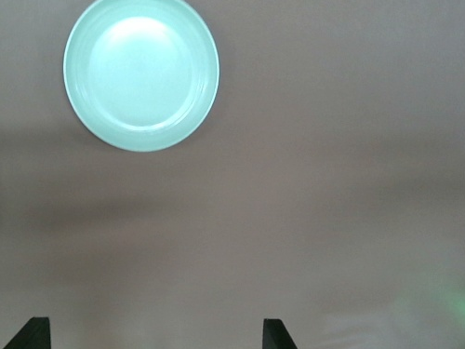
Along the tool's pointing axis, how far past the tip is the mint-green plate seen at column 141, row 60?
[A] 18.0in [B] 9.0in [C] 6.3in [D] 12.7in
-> D
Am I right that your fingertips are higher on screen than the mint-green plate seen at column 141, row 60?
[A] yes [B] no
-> B
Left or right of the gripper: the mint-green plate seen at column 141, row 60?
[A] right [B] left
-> B
